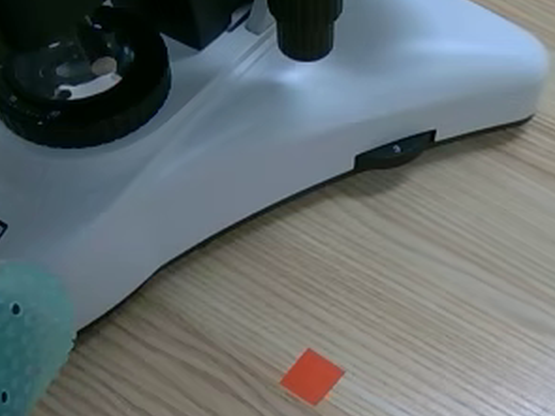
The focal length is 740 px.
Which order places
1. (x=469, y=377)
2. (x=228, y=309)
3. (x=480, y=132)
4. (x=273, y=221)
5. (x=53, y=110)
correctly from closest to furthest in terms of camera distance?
(x=53, y=110)
(x=469, y=377)
(x=228, y=309)
(x=273, y=221)
(x=480, y=132)

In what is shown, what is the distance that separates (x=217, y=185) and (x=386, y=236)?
0.284ft

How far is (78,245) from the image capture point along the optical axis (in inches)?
10.93

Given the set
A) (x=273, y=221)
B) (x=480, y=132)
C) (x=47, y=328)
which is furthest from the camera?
(x=480, y=132)

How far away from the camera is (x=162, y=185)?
288 millimetres

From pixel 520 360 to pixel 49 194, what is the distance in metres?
0.20

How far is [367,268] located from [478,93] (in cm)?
9.8

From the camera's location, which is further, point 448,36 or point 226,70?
point 448,36

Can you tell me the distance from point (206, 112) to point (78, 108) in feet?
0.15

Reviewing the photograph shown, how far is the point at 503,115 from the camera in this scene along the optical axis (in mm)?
363

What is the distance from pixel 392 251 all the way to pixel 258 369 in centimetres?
8.3

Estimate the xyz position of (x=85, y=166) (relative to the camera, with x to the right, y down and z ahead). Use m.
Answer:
(-0.068, -0.014, 0.282)

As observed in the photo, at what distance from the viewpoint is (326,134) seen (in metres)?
0.32

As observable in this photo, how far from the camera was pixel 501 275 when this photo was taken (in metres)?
0.33

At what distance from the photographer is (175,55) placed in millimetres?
305

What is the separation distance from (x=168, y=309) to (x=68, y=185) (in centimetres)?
7.2

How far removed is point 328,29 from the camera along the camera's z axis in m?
0.29

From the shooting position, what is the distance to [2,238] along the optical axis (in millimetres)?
280

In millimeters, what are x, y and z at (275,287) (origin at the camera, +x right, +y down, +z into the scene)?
(0, 35, 329)

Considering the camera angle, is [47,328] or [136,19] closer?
[47,328]

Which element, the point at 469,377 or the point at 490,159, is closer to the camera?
the point at 469,377

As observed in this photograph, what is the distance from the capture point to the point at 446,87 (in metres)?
0.34

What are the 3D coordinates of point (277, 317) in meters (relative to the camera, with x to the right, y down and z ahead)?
(0.000, 0.047, 0.319)
